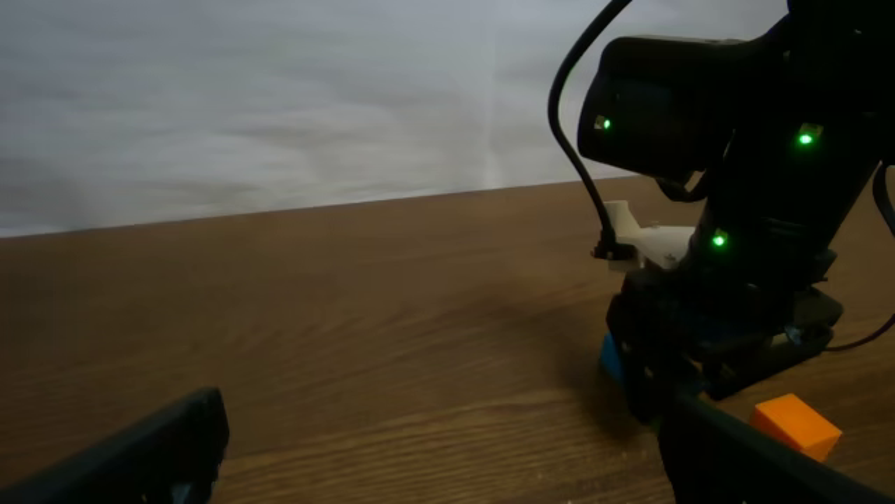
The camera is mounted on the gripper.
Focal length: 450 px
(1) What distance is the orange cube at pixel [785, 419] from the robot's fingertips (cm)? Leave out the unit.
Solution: 23.6
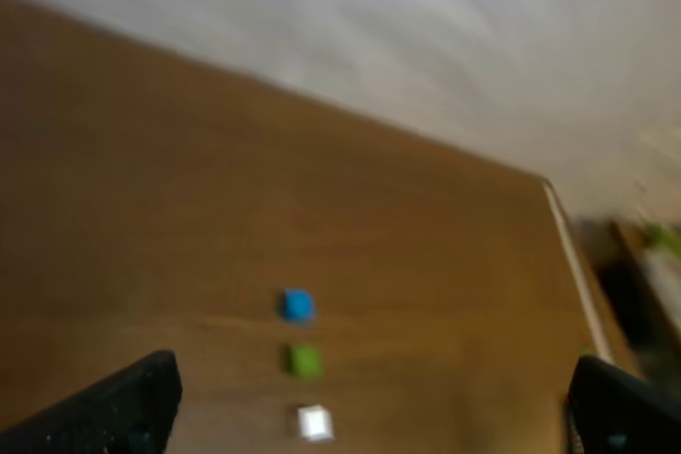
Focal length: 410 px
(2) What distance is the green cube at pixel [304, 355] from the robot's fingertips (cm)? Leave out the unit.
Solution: 35.1
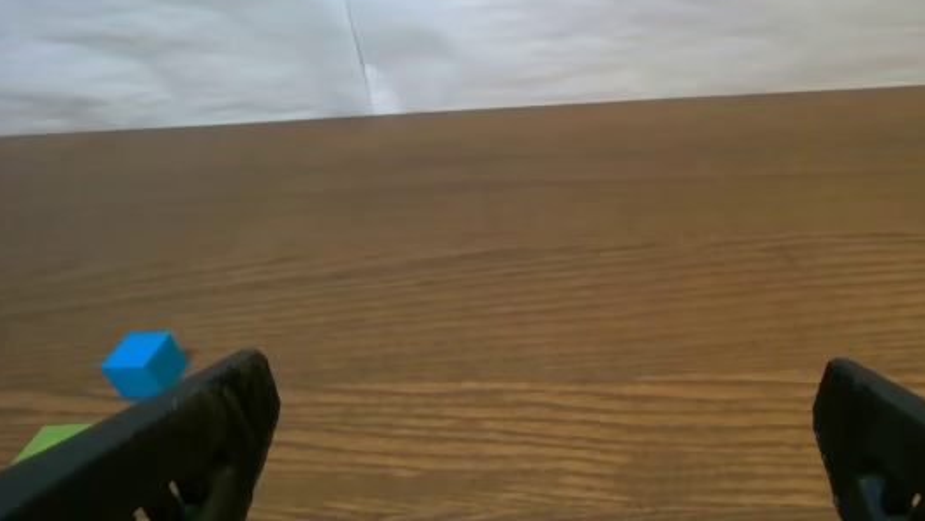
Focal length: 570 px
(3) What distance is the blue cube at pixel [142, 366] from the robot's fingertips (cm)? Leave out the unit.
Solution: 31.0
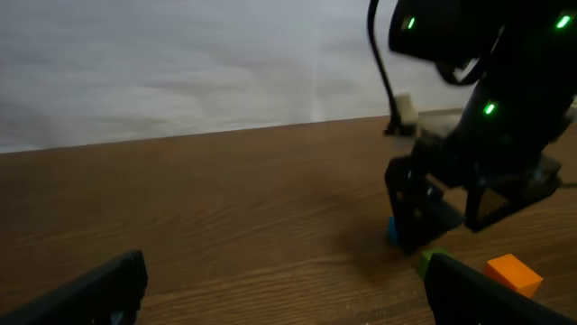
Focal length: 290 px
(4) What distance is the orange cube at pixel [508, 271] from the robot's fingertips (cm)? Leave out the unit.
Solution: 23.6
